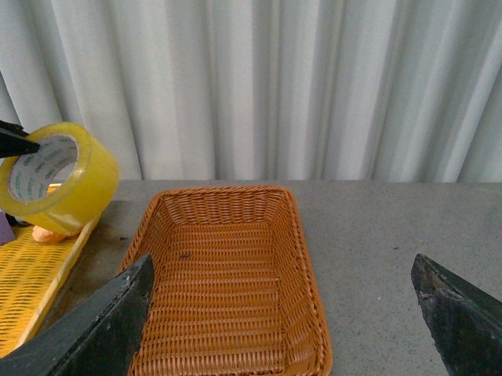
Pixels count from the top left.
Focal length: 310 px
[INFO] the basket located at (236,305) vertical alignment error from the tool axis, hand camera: 26 centimetres down
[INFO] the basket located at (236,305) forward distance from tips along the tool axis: 20 centimetres
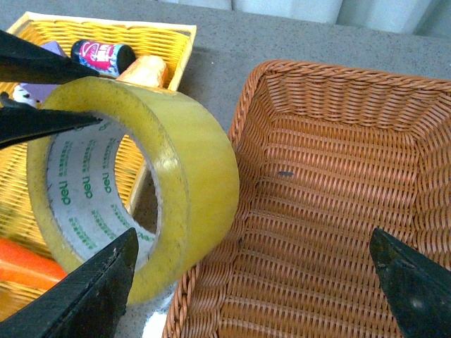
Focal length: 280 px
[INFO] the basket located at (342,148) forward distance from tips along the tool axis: 22 centimetres
